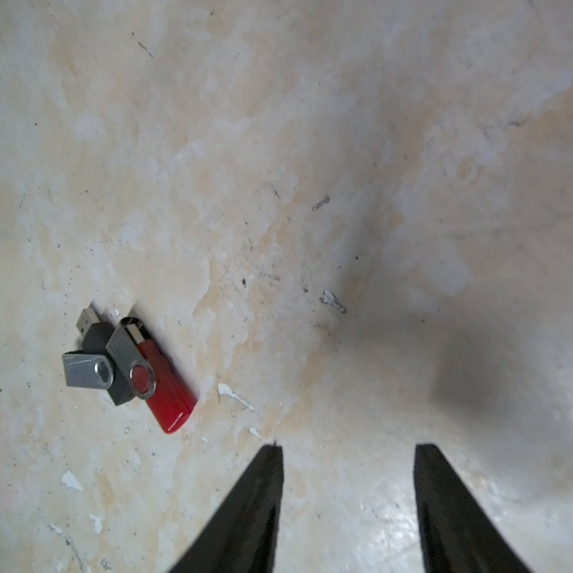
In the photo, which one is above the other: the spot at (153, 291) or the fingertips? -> The spot at (153, 291)
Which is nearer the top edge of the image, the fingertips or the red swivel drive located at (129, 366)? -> The red swivel drive located at (129, 366)
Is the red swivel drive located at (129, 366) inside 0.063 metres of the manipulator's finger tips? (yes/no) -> No
